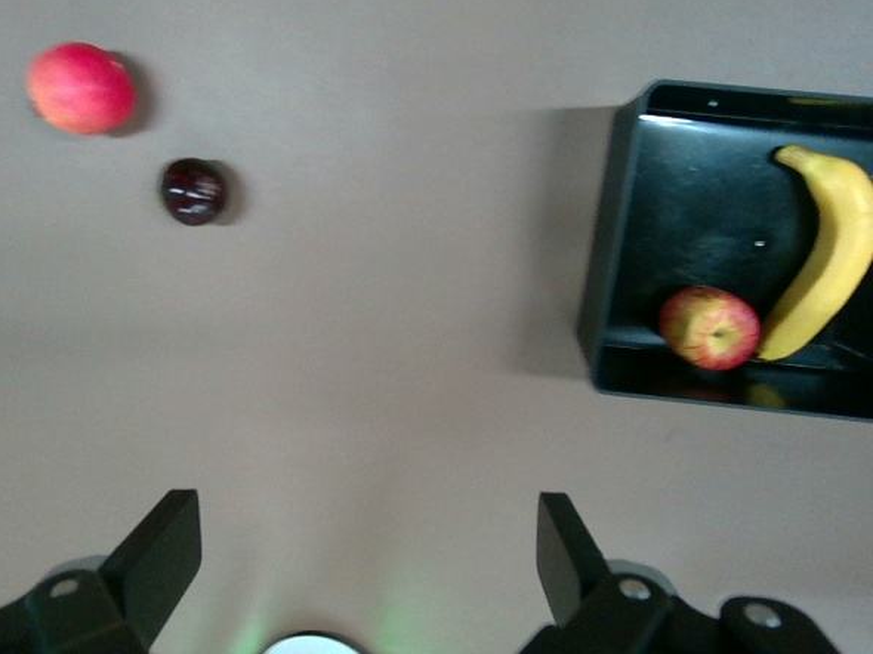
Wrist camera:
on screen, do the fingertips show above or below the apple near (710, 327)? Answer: Below.
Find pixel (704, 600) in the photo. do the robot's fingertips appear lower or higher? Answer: Higher.
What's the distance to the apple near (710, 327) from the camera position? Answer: Around 0.480 metres.
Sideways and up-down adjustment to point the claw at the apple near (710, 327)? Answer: Right: 0.268 metres; up: 0.015 metres.
